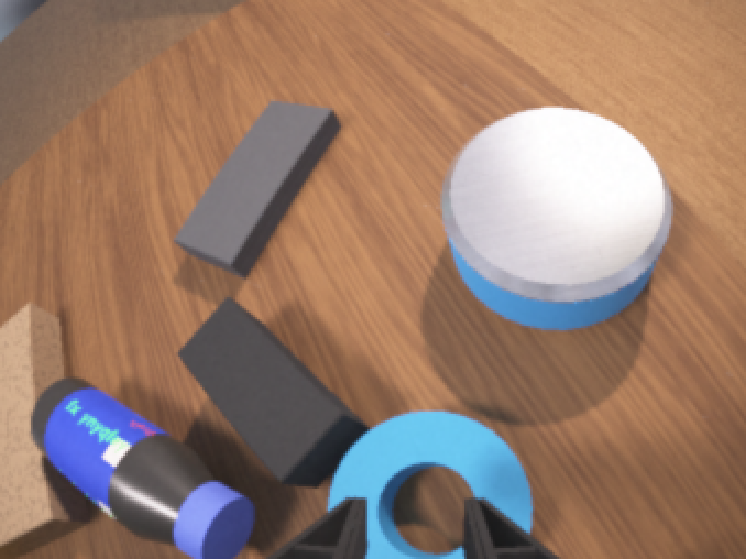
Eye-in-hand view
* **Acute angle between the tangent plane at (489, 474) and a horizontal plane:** 0 degrees
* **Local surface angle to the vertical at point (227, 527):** 0 degrees
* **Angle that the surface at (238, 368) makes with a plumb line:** 90 degrees
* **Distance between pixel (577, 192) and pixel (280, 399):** 12.3 cm
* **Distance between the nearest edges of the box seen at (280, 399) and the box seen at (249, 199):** 2.6 cm
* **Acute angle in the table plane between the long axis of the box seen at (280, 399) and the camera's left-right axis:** 44 degrees
